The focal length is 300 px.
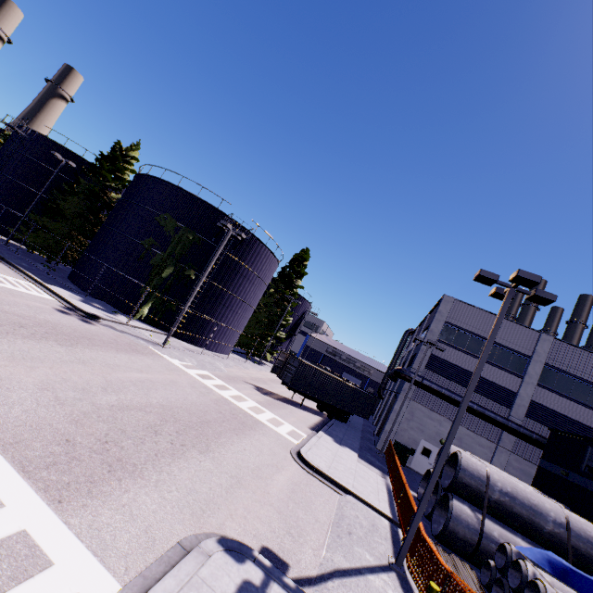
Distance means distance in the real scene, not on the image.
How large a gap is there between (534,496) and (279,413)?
1385 centimetres

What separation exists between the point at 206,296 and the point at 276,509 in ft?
70.2

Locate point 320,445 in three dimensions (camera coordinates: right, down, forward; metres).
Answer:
(1.36, 8.58, 17.11)

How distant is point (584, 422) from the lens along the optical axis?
22828 mm

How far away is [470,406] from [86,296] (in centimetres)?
3156

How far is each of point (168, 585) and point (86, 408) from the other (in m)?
6.19

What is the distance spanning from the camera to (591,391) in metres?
23.4

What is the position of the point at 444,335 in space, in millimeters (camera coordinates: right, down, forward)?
(13419, 3576, 26922)

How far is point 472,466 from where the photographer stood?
13.8 meters

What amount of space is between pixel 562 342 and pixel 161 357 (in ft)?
102

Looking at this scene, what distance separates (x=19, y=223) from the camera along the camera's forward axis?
94.0 feet

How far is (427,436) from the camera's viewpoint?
24922 millimetres

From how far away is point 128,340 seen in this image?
736 inches

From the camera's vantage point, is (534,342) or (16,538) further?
(534,342)

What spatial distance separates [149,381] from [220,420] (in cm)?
377

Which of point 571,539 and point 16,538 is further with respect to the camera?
point 571,539

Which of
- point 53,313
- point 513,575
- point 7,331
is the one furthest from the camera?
point 53,313

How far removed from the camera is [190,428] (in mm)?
11320

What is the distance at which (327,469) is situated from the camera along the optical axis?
13891 mm

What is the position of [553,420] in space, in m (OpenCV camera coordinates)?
(20.20, 9.72, 23.30)

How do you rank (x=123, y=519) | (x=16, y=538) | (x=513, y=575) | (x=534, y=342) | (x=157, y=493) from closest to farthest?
(x=16, y=538), (x=123, y=519), (x=157, y=493), (x=513, y=575), (x=534, y=342)

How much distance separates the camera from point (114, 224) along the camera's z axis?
27.6 m

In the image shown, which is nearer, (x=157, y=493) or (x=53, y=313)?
(x=157, y=493)
